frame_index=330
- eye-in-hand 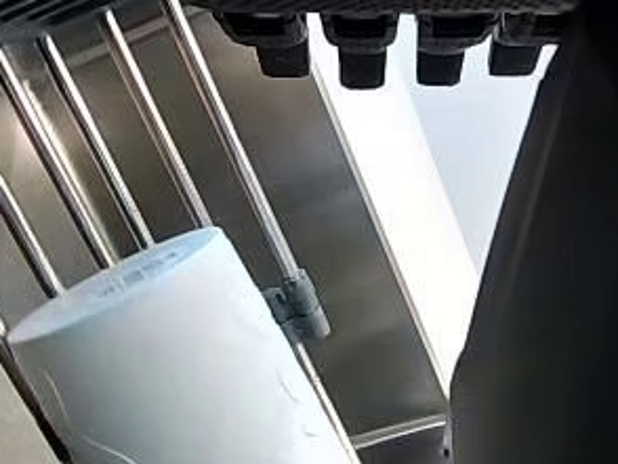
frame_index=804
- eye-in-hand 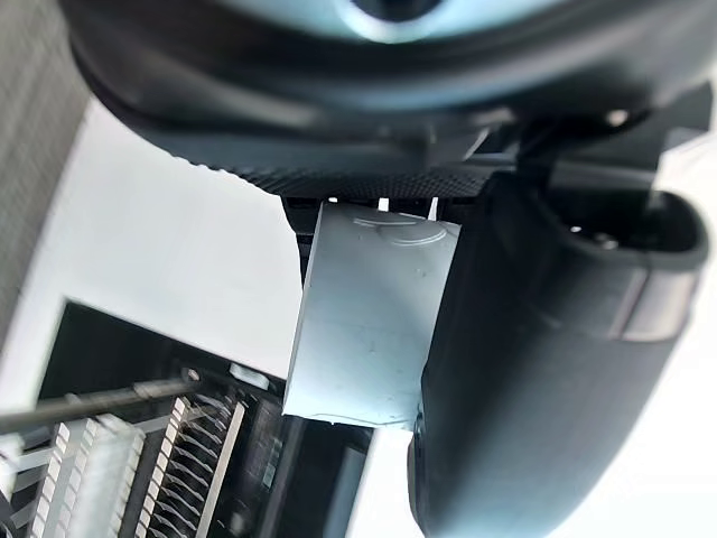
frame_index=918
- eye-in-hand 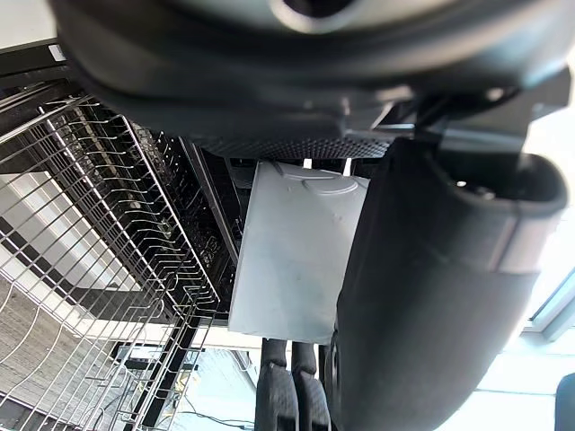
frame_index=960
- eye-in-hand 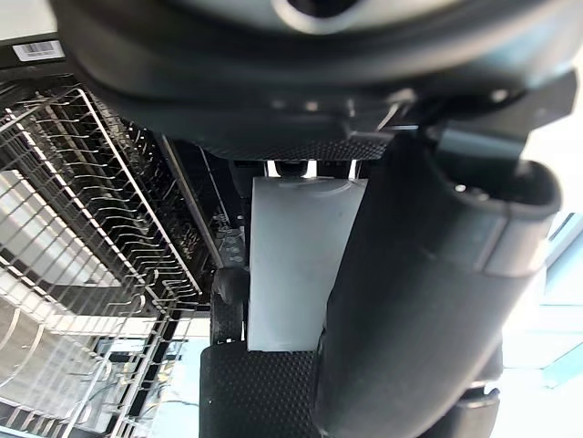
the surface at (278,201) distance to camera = 98 millimetres.
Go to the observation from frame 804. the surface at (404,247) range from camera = 97 millimetres.
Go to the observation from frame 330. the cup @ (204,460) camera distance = 200 millimetres.
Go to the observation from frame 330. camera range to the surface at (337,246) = 446 millimetres.
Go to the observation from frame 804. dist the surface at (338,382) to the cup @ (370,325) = 18 millimetres.
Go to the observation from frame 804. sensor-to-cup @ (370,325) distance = 94 millimetres.
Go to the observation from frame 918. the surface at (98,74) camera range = 45 millimetres.
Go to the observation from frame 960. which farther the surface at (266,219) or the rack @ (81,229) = The rack @ (81,229).
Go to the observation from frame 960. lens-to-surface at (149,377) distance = 512 millimetres.
